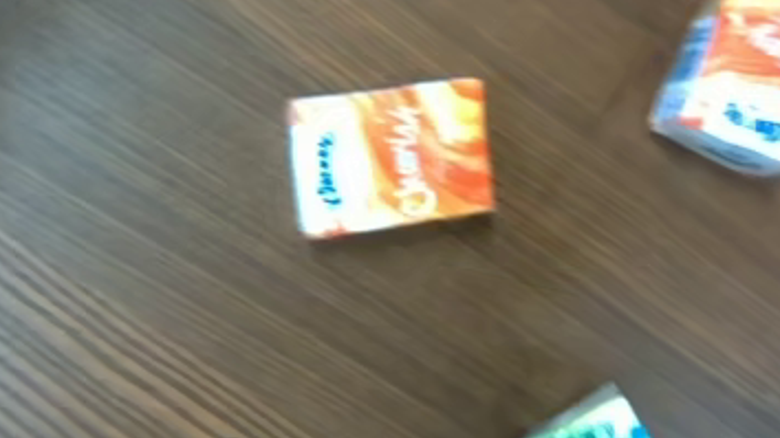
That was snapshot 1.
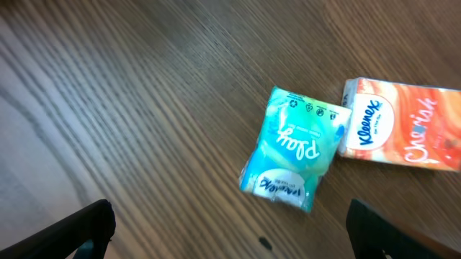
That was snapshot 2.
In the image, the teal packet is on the right.
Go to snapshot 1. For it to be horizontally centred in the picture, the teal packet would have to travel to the left.
